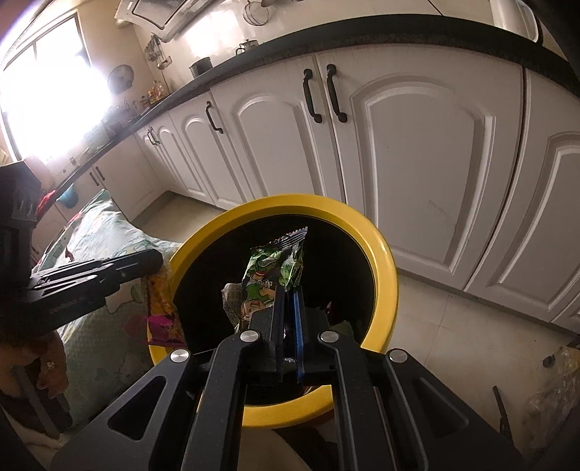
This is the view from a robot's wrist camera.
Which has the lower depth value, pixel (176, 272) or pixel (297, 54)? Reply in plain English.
Looking at pixel (176, 272) and pixel (297, 54), the camera sits closer to pixel (176, 272).
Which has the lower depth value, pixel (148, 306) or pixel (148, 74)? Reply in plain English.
Looking at pixel (148, 306) and pixel (148, 74), the camera sits closer to pixel (148, 306).
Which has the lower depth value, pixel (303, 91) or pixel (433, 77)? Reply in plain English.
Looking at pixel (303, 91) and pixel (433, 77), the camera sits closer to pixel (433, 77).
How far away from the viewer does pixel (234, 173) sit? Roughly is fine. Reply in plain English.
Pixel (234, 173) has a depth from the camera of 0.83 meters.
